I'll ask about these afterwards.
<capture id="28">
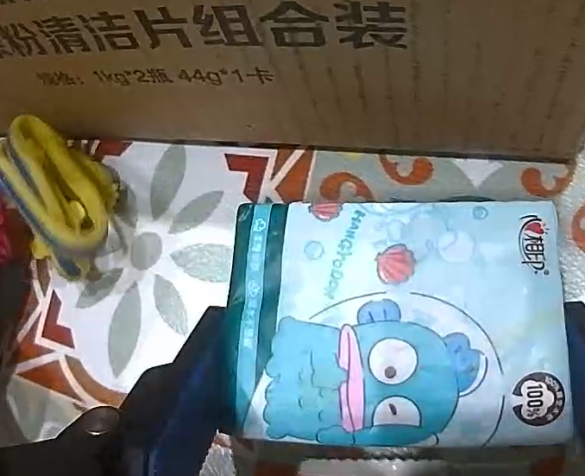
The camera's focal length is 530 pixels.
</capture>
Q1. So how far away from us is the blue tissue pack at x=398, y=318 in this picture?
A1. 0.100 m

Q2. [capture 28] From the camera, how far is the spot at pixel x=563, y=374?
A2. 0.089 m

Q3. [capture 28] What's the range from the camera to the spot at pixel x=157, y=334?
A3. 0.144 m

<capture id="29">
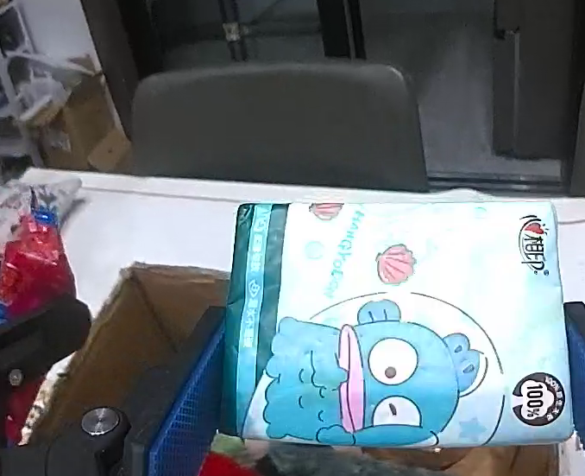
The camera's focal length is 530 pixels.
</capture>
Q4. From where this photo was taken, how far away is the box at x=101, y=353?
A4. 0.282 m

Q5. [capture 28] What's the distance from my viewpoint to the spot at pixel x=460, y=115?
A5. 0.117 m

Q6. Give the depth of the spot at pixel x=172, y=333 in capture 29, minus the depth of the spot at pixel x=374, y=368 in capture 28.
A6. 0.242 m

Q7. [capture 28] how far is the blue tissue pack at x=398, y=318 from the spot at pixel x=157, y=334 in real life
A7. 0.074 m

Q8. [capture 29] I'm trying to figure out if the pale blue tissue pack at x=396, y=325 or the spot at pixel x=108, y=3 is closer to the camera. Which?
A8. the pale blue tissue pack at x=396, y=325

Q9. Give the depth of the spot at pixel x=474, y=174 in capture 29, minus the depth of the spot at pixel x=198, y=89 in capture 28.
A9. 1.531 m

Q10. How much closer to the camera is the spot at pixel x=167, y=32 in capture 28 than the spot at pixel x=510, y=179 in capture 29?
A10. 1.495 m

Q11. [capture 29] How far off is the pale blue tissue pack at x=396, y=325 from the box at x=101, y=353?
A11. 0.228 m

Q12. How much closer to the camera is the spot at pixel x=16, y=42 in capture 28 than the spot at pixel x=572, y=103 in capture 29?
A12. 1.305 m

